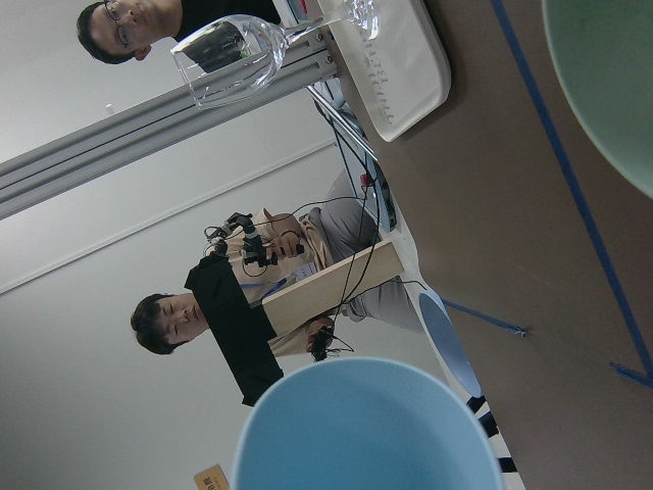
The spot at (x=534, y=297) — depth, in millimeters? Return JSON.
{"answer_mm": 428}
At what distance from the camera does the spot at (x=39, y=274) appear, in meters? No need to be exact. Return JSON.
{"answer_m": 2.42}
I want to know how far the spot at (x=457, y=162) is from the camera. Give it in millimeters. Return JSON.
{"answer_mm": 449}
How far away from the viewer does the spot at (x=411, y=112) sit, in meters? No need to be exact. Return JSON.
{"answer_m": 0.48}
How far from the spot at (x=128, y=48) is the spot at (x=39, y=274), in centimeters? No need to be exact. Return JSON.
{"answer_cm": 147}
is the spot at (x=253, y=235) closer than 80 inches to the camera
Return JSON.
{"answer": true}
